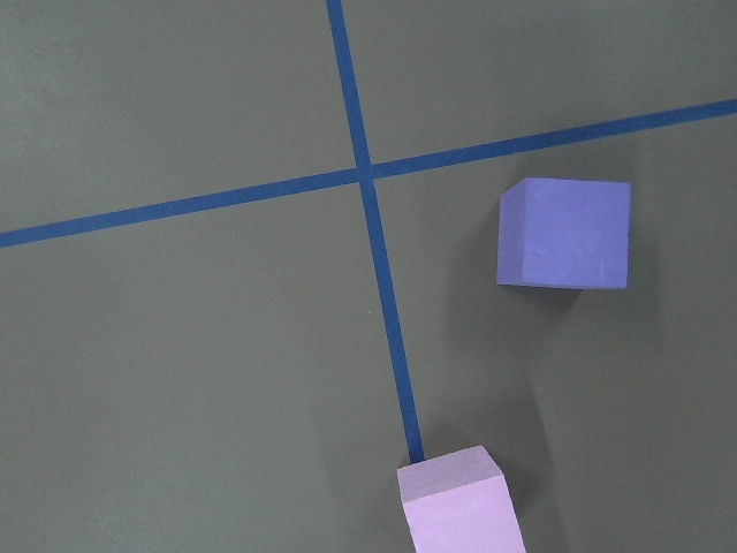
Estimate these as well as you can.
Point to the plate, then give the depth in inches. Plate not visible
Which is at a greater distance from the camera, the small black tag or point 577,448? Not visible
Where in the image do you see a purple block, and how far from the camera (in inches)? 563,232, 11.8 inches
